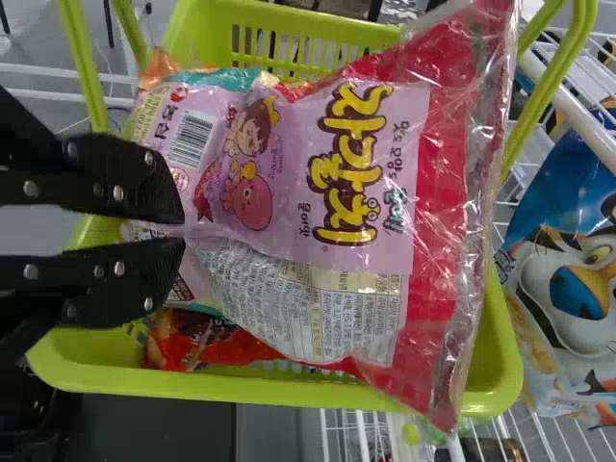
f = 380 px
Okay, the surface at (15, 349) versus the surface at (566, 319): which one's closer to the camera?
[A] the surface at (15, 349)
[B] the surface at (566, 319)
[A] the surface at (15, 349)

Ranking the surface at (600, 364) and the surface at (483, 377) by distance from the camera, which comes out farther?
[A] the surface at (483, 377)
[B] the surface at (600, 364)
[B] the surface at (600, 364)

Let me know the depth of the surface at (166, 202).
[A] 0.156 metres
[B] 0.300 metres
[A] 0.156 metres

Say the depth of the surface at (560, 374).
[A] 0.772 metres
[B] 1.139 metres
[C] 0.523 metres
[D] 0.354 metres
[D] 0.354 metres

